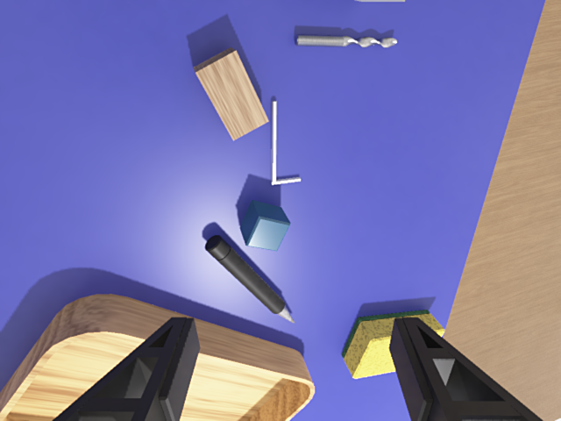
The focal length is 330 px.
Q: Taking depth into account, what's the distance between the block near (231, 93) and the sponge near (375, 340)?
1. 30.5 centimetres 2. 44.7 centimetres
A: 1.
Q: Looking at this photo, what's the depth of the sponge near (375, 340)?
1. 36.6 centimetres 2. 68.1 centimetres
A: 1.
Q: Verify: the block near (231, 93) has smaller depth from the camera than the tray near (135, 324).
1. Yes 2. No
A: 1.
